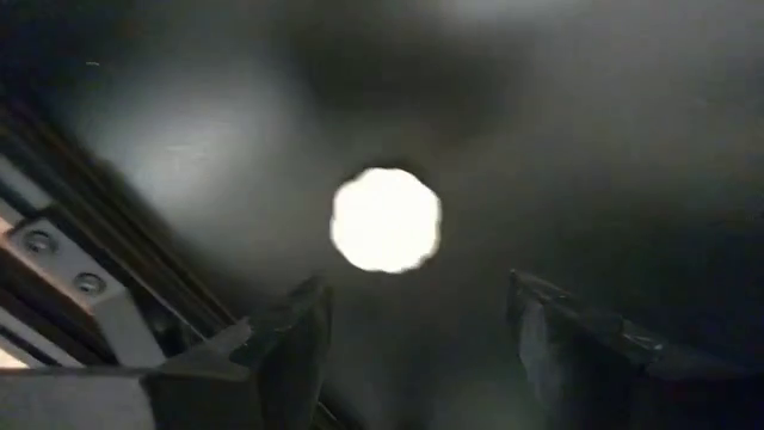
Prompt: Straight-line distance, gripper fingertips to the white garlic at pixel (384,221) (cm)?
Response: I'd put it at 4.2 cm.

